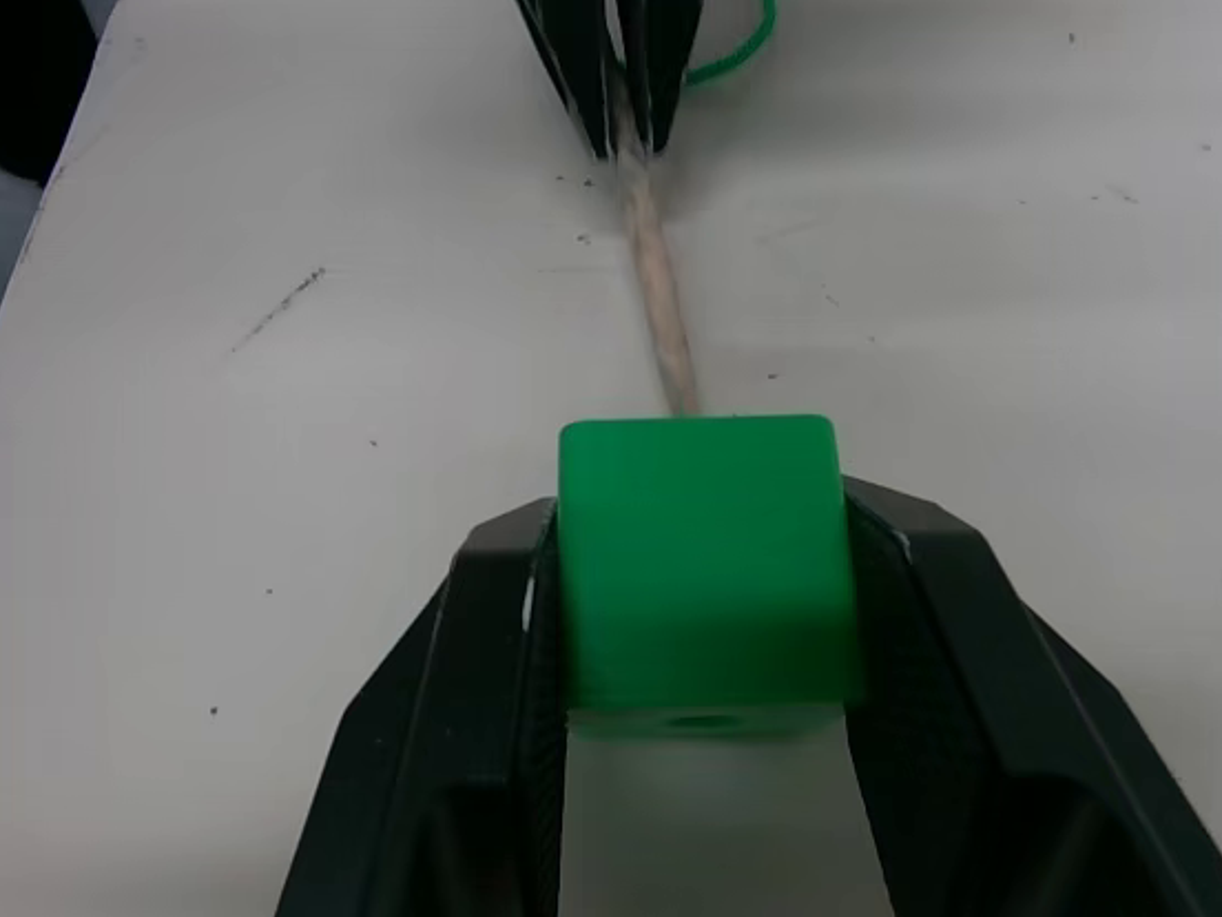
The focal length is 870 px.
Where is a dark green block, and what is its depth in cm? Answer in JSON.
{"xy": [702, 561], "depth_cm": 7.9}
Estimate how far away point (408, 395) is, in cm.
11.8
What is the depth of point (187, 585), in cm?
10.8
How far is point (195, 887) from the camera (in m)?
0.094
